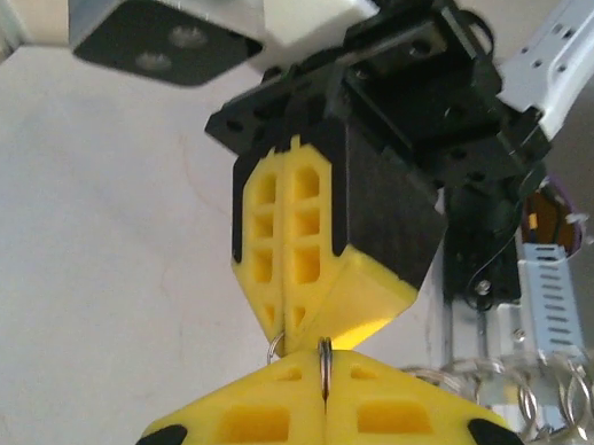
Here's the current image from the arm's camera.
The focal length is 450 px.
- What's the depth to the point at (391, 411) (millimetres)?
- Roughly 73 millimetres.
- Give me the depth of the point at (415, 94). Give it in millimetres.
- Roughly 138 millimetres.
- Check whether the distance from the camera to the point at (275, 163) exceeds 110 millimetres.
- Yes.
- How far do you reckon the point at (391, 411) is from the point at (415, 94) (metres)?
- Roughly 0.098 metres.
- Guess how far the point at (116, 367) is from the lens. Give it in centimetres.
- Roughly 41.1 centimetres.
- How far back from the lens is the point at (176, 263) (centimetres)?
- Roughly 47.4 centimetres.
